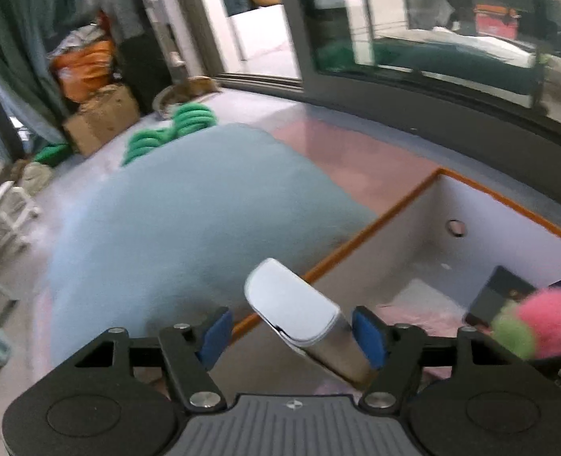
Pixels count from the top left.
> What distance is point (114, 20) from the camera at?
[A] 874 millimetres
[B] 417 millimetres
[A]
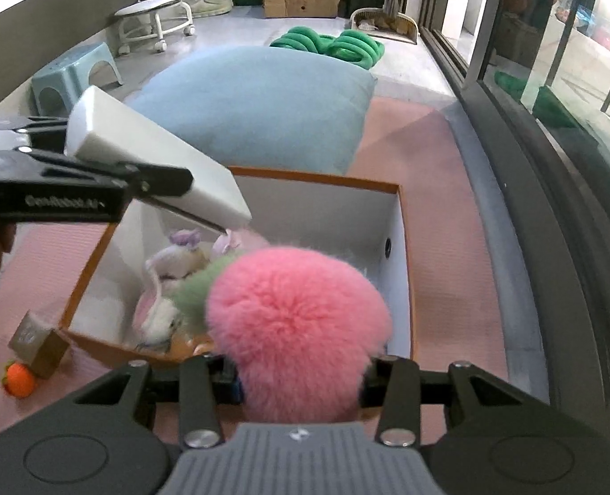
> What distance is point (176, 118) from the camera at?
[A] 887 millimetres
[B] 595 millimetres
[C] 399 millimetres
[C]
